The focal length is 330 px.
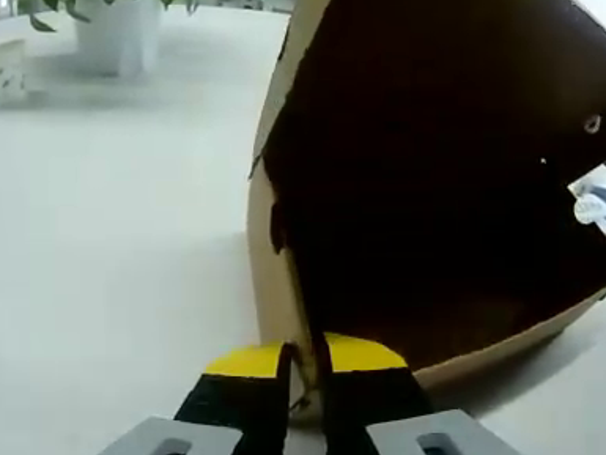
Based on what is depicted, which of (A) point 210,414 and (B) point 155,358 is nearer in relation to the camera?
(A) point 210,414

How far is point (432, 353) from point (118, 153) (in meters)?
0.326

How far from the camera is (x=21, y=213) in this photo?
0.697 ft

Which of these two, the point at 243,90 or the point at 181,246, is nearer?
the point at 181,246

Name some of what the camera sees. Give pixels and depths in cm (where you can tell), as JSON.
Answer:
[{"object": "brown cardboard shoe box", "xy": [439, 145]}, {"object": "white table", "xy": [16, 285], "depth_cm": 17.2}, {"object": "paper cup", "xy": [7, 68]}]

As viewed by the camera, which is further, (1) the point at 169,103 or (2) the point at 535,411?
(1) the point at 169,103

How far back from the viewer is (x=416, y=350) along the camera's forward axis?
0.686 feet

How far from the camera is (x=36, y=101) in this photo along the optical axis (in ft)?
1.066

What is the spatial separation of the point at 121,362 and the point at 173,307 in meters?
0.052

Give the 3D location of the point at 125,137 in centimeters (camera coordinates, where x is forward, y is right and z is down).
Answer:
(30.8, -18.8, -9.1)

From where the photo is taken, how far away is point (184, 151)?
0.311m

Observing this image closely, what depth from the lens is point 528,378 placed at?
205 mm

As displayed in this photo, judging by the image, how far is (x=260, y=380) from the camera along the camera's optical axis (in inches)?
3.35

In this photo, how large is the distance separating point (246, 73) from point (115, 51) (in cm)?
20.8

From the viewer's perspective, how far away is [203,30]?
61.1 cm

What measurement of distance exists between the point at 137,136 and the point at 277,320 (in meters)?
0.274

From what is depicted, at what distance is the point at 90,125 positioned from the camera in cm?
31.1

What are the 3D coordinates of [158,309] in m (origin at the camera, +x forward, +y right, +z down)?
(0.198, -0.093, 0.055)
